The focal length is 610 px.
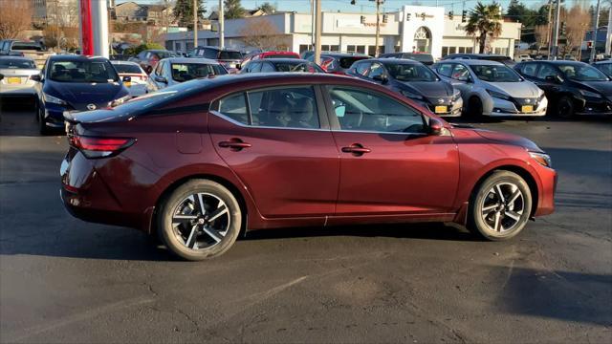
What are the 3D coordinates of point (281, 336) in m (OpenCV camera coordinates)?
(-0.16, 1.06, 3.93)

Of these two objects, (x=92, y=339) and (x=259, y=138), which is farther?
(x=259, y=138)

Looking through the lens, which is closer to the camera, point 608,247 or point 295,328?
point 295,328

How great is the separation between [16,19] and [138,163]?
157 ft

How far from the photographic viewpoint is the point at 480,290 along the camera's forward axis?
4.78 metres

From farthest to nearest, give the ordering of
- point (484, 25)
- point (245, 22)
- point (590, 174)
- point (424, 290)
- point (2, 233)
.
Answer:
point (245, 22) > point (484, 25) > point (590, 174) > point (2, 233) > point (424, 290)

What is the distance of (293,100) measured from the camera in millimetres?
5383

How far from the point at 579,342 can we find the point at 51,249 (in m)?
4.31

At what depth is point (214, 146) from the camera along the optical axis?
5.02m

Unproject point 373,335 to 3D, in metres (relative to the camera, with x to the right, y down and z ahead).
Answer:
(0.44, 1.07, 3.98)

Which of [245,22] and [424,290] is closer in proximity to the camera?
[424,290]

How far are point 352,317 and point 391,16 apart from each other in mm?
64658

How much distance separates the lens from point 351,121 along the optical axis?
5.49 m

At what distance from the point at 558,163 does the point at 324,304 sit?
7.41 metres

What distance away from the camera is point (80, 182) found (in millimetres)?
4980

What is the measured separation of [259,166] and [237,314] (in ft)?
4.52

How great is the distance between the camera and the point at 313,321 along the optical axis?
4156 millimetres

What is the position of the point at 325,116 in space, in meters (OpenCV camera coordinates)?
(0.17, -0.50, 5.39)

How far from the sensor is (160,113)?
5.05m

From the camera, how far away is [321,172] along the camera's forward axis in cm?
528

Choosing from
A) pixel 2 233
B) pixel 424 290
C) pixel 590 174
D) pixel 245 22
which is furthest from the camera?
pixel 245 22

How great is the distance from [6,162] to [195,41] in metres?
41.1

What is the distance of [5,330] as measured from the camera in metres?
3.93
